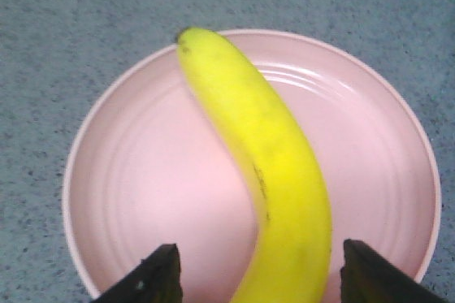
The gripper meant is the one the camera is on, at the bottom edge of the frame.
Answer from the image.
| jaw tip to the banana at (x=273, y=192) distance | 3.2 inches |
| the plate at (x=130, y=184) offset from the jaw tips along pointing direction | 4.6 inches |
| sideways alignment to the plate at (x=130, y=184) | 2.9 inches left |
